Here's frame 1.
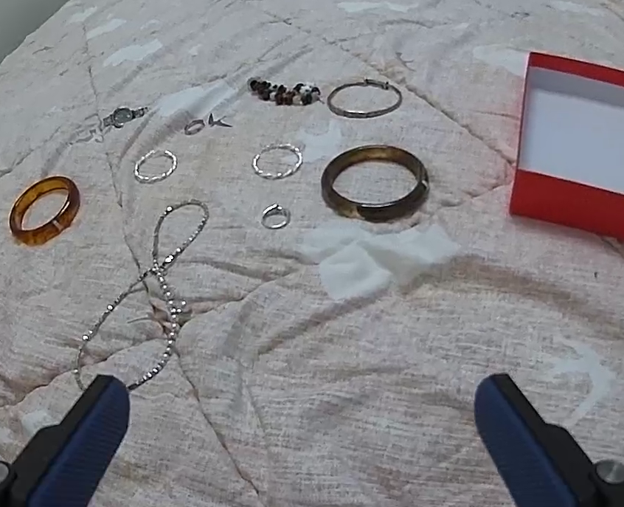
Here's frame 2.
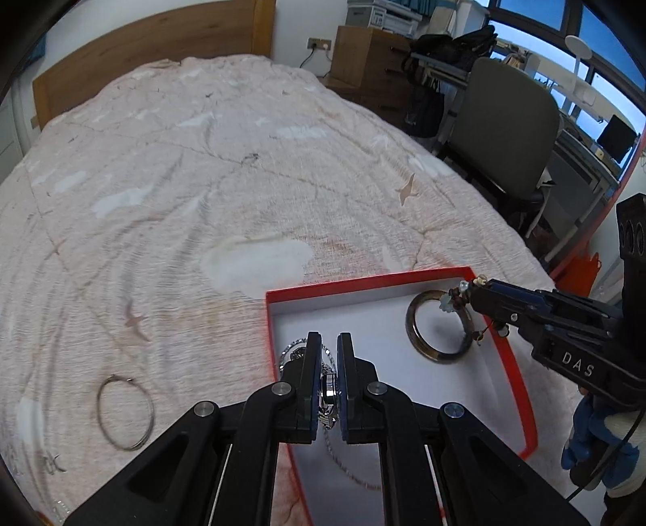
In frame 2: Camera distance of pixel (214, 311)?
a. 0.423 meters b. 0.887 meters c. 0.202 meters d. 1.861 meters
c
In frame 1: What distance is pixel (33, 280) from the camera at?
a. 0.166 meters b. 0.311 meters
b
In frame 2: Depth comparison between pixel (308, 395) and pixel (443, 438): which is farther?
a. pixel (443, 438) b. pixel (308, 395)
b
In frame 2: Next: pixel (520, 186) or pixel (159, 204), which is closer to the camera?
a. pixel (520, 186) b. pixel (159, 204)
b
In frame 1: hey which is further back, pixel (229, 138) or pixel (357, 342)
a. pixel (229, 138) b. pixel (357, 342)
a
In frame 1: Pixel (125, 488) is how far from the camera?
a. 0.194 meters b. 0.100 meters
a
